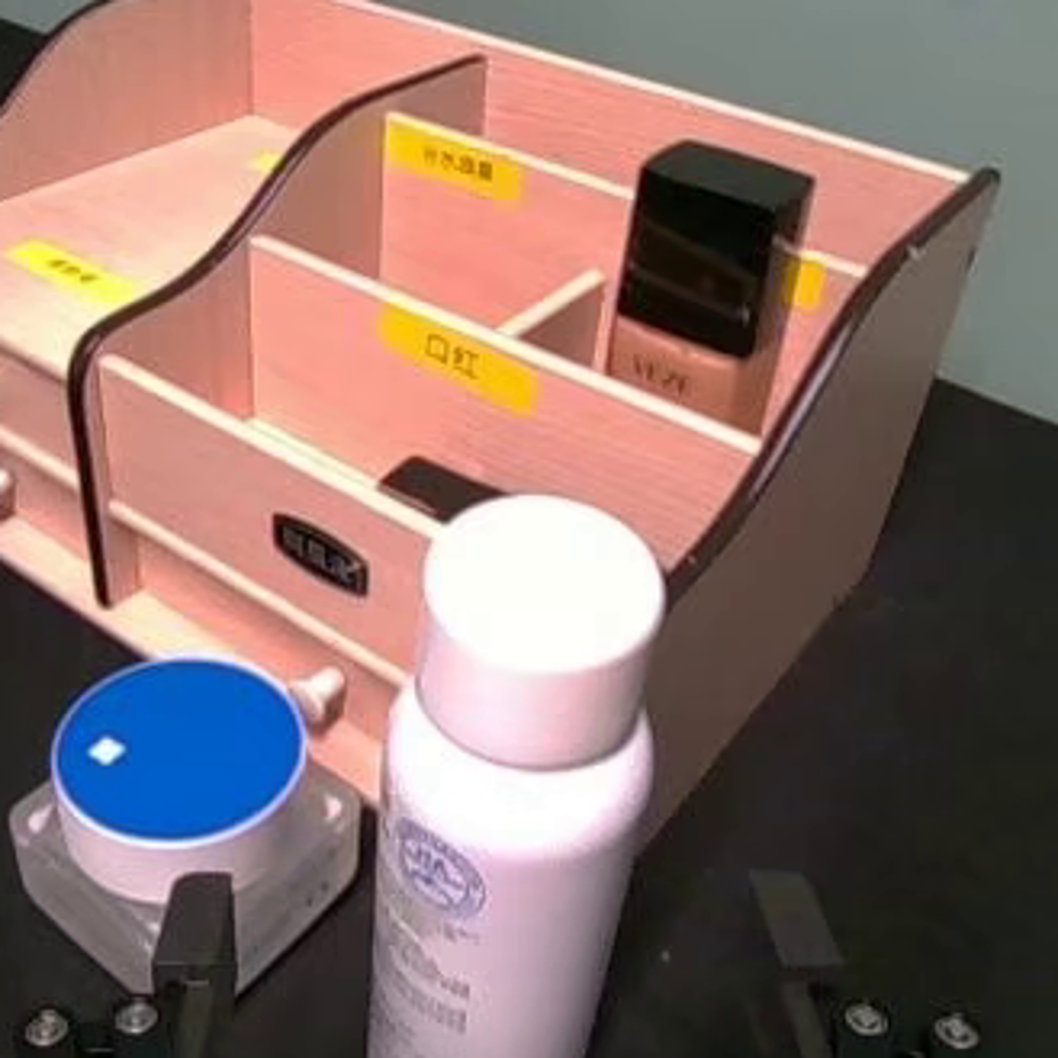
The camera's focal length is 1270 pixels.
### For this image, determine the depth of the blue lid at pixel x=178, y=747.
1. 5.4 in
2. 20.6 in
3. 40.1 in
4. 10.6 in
4

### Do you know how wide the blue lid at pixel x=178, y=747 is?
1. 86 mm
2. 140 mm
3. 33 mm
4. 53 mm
4

